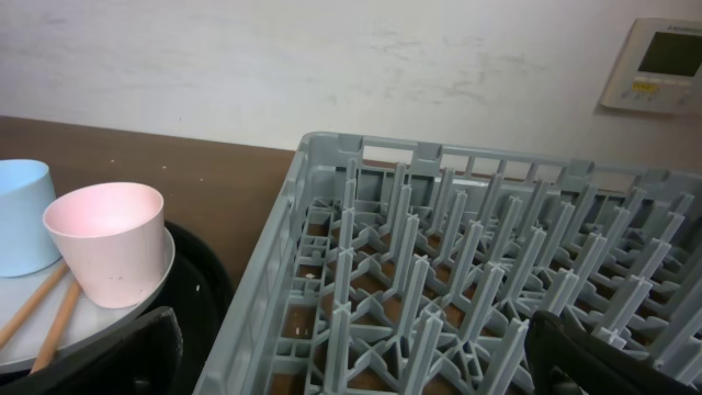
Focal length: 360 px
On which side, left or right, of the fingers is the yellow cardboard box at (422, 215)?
yellow cardboard box not visible
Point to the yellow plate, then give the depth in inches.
not in frame
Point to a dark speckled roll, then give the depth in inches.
not in frame
